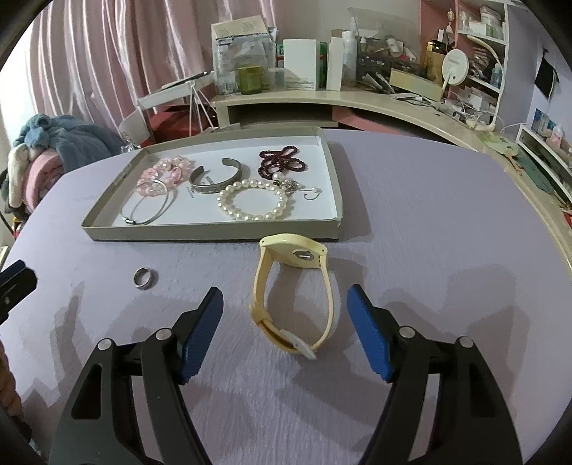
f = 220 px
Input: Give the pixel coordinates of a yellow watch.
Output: (293,297)
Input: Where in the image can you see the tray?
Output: (211,233)
